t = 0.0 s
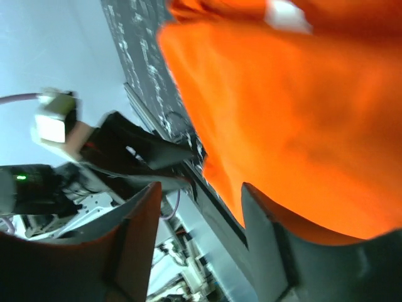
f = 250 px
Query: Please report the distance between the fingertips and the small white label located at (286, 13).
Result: around 10.8 cm
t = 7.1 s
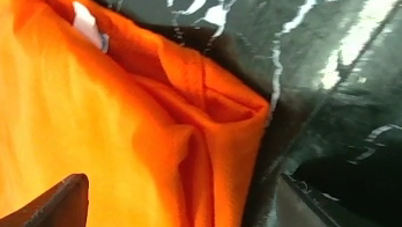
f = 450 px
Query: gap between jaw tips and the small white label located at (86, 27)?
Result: around 9.3 cm
